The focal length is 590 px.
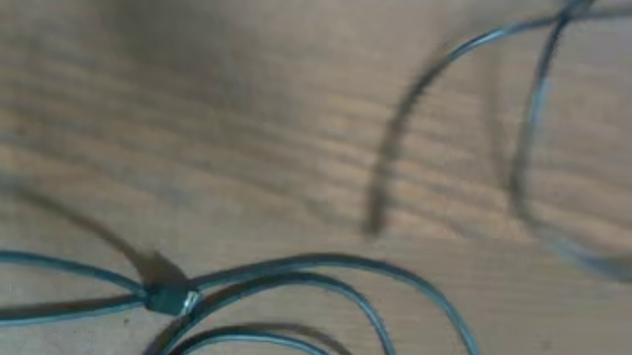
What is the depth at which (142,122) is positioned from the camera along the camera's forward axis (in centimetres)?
28.7

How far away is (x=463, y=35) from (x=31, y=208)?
0.276 metres

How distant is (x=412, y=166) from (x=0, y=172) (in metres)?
0.221

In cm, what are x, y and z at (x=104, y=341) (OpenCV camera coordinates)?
(-9.7, 7.5, 25.6)

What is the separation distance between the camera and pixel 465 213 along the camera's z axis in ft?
1.187

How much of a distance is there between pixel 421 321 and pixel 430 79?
0.467 feet

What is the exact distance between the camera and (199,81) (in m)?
0.305

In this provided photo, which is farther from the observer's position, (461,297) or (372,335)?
(461,297)

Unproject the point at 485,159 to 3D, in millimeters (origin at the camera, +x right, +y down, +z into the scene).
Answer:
(99, -10, 377)

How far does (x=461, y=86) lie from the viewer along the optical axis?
38.1cm

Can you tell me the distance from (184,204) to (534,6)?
0.901 ft

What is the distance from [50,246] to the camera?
0.834ft

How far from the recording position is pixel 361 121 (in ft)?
1.127

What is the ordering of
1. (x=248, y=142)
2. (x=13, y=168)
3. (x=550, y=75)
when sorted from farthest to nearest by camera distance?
(x=550, y=75) > (x=248, y=142) > (x=13, y=168)

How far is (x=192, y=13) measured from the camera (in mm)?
312

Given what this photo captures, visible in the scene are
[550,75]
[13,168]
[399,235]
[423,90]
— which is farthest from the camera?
[550,75]

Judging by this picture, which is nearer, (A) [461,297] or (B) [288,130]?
(B) [288,130]

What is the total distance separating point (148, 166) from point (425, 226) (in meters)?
0.160

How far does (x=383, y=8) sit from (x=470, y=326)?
7.53 inches

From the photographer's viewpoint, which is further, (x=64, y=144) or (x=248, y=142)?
(x=248, y=142)

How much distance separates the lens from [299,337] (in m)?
0.300

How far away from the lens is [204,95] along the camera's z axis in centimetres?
30.5

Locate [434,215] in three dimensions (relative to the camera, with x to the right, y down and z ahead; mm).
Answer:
(66, 22, 352)
